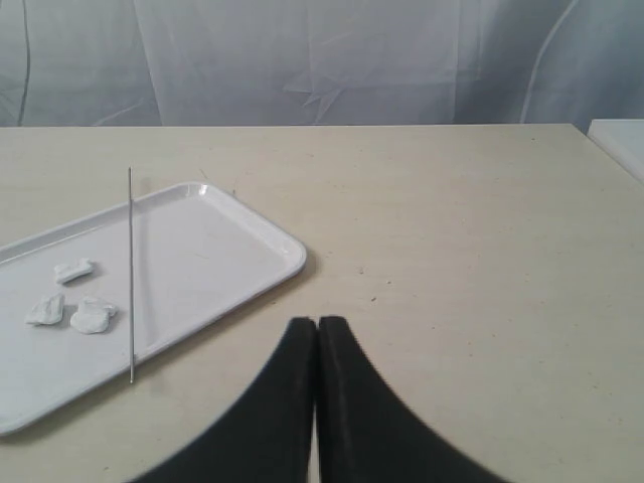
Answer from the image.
is the surface at (x=635, y=155) behind the skewer near (x=131, y=272) depth-wise

Yes

I need to know: is the surface at (x=540, y=144) over 30 inches from the camera?

No

hey which is further back, the tray near (x=230, y=242) or the surface at (x=262, y=112)

The surface at (x=262, y=112)

Can you tell how far the surface at (x=311, y=37) is from the camera?

27.7 inches

Has the surface at (x=467, y=131) got more than 14 inches of space between it and the camera?

Yes

